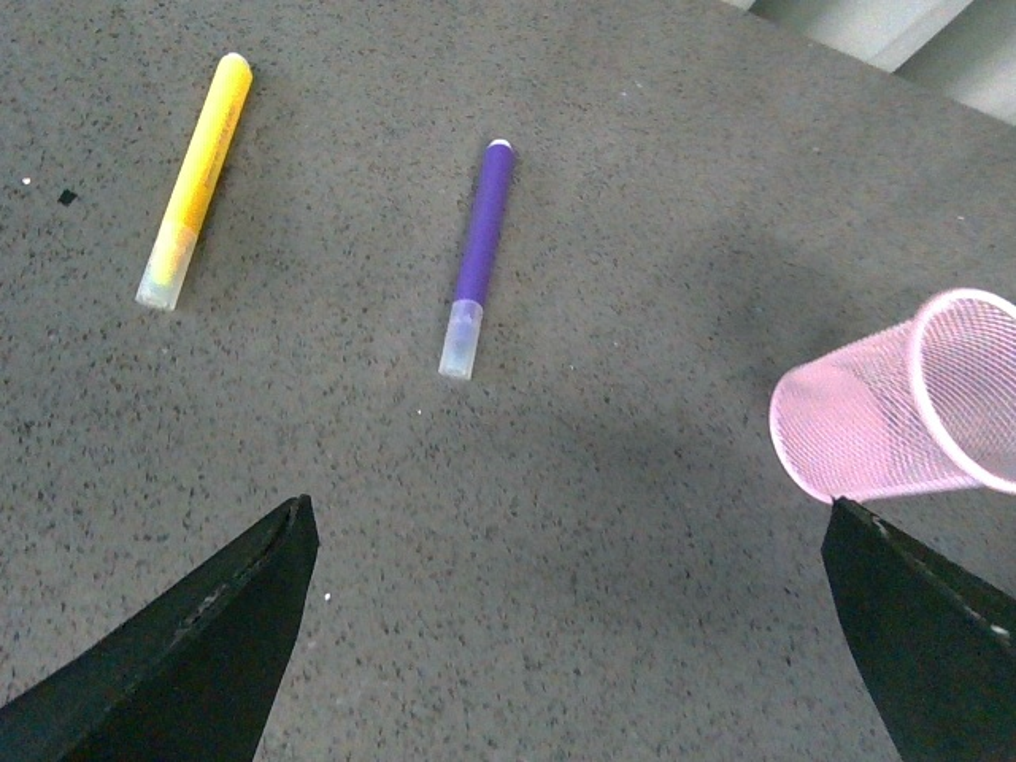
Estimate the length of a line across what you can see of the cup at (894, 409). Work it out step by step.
True size ≈ 7.5 cm
Edges: (889, 327), (900, 496)
Size in the image = √((900 − 889)² + (496 − 327)²) = 169 px
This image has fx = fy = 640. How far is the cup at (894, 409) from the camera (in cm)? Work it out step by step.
Depth = focal length × true size / size in the image = 640 × 7.5 / 169 = 28.4 cm
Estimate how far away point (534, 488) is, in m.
0.29
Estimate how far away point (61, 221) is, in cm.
26.8
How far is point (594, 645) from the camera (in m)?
0.28
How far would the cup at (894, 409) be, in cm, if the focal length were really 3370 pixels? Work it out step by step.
Depth = focal length × true size / size in the image = 3370 × 7.5 / 169 = 149.6 cm
